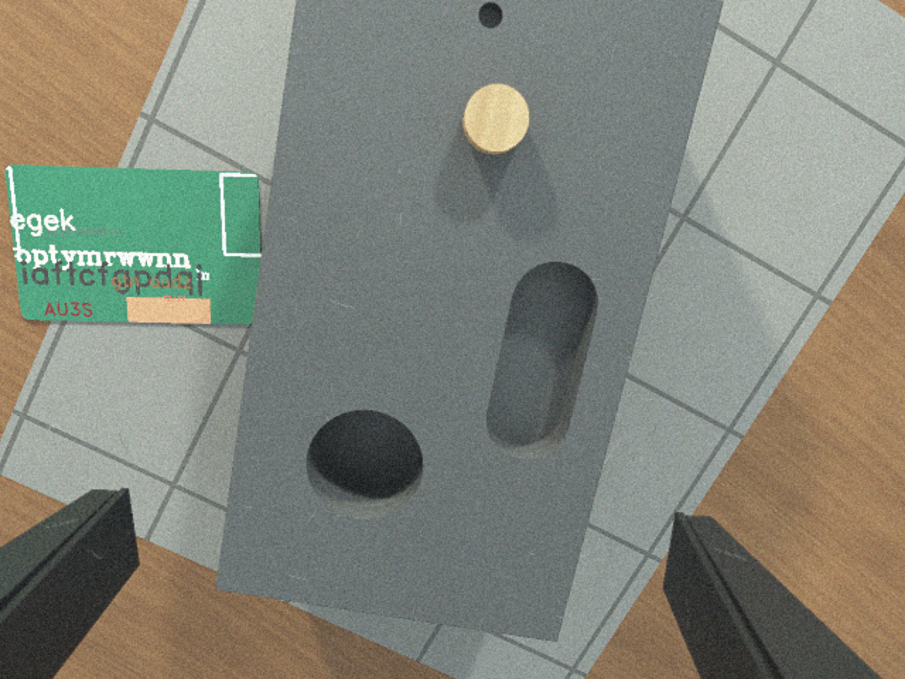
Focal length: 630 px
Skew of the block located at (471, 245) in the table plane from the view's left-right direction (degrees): 79°
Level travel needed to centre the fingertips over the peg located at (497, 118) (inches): 3 inches
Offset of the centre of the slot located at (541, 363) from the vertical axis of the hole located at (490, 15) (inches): 4 inches
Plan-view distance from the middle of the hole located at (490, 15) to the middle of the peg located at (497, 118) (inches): 1 inch
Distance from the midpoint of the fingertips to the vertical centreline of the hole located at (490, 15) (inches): 4 inches
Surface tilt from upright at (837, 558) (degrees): 90°
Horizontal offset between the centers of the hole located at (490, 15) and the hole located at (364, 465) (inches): 5 inches
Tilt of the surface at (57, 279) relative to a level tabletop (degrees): 0°
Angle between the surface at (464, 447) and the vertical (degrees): 90°
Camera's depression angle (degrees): 78°
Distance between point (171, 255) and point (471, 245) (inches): 5 inches
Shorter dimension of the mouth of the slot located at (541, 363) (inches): 1 inch
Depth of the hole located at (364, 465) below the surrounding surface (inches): 1 inch
